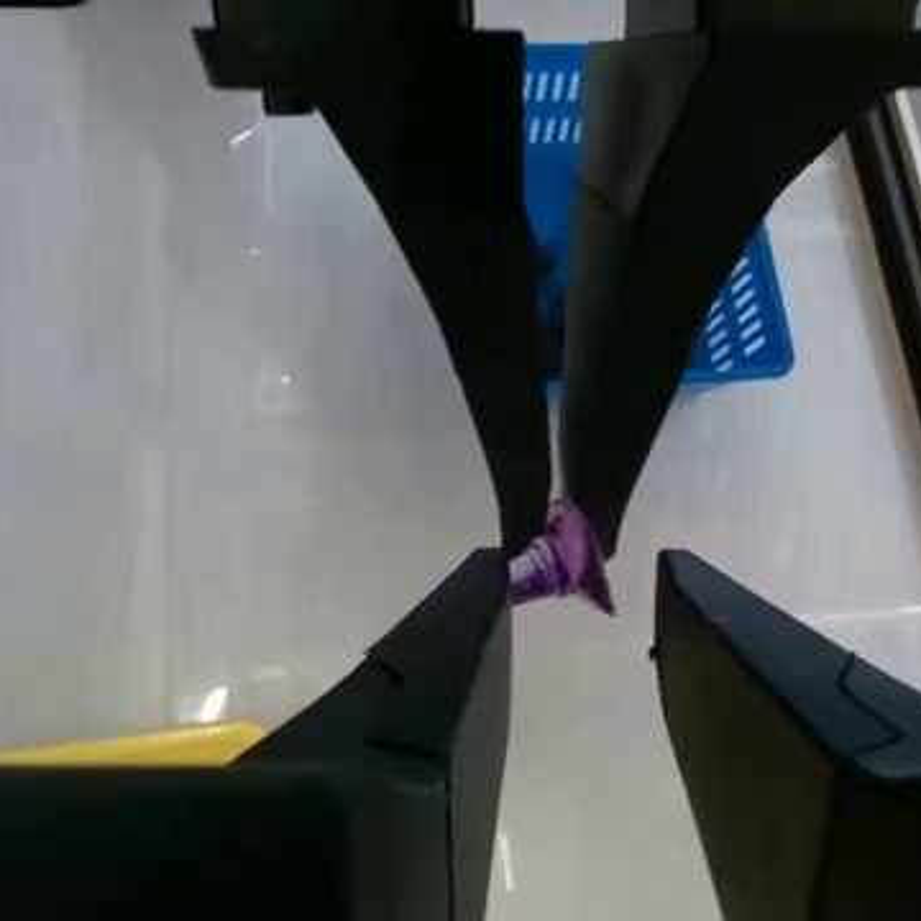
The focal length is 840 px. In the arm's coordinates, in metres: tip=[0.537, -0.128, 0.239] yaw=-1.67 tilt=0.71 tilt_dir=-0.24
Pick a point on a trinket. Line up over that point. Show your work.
Trinket: at (558, 556)
Spot straight below the gripper: (475, 706)
Error right in the image ≈ -0.004 m
Error up in the image ≈ 0.009 m
Image right, in the arm's axes = (cos(yaw), sin(yaw)) = (cos(-1.67), sin(-1.67)) = (-0.099, -0.995)
Image up, in the arm's axes = (-sin(yaw), cos(yaw)) = (0.995, -0.099)
Move = error right × image right + error up × image up = -0.004 × (-0.099, -0.995) + 0.009 × (0.995, -0.099) = (0.009, 0.003) m
Target = tip + move = (0.537, -0.128) + (0.009, 0.003) = (0.546, -0.125) m
Distance to move = √(0.009² + 0.003²) = 0.009 m
Already lined up (within 0.02 m)? 0.009 < 0.02, so yes
